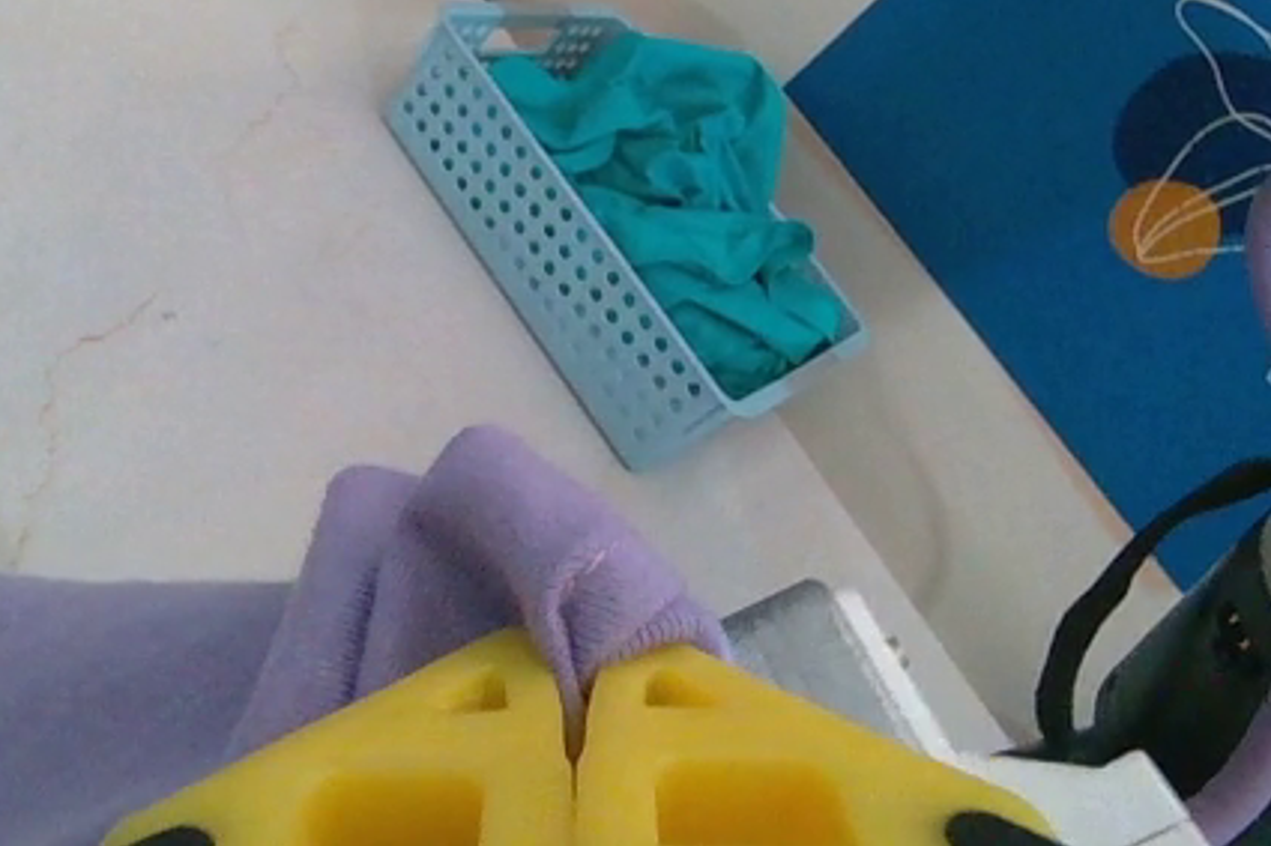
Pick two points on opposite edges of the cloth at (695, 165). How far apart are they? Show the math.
Real span ~ 24.1 cm
Edge pixels: (605, 42), (829, 346)
Span in the image = sqrt((829 - 605)**2 + (346 - 42)**2) = 378 px
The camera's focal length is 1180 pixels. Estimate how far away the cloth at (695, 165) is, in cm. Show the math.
Distance from the camera = focal length * real span / span in the image = 1180 * 24.1 / 378 = 75.2 cm
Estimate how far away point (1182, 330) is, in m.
0.70
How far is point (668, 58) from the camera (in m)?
0.78
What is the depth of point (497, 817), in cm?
6.5
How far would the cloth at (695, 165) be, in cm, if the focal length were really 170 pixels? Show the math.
Distance from the camera = focal length * real span / span in the image = 170 * 24.1 / 378 = 10.8 cm
